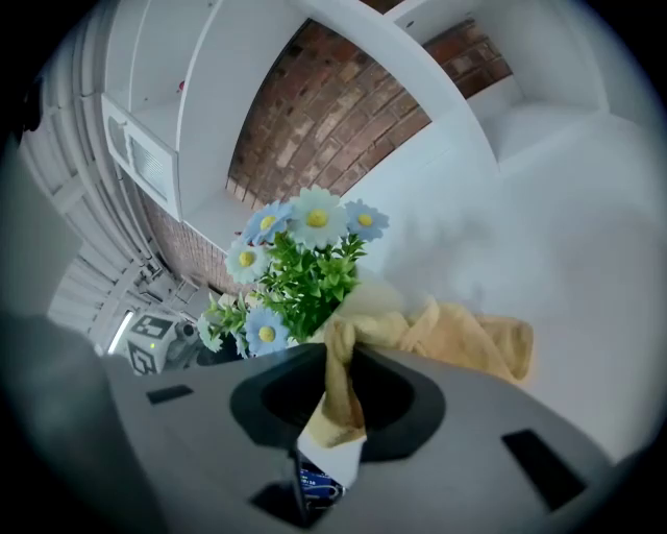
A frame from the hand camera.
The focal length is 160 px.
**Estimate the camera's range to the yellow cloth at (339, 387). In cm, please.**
Around 9 cm.

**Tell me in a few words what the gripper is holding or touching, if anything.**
A yellowish-tan cloth

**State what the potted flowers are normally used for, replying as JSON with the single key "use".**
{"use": "decoration"}

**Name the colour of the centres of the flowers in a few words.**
Yellow

